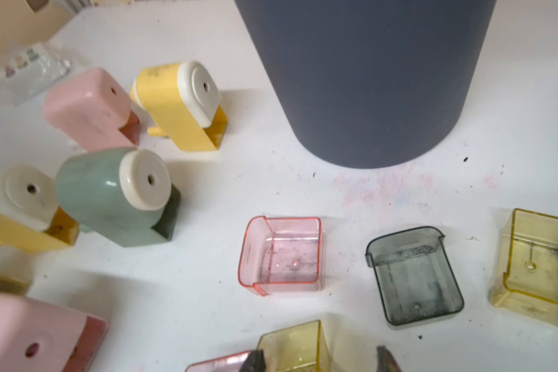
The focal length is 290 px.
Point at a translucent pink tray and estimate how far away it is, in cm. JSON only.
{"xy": [281, 259], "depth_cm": 25.2}
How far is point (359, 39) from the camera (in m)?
0.171
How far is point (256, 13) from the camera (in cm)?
18.0
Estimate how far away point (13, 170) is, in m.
0.255
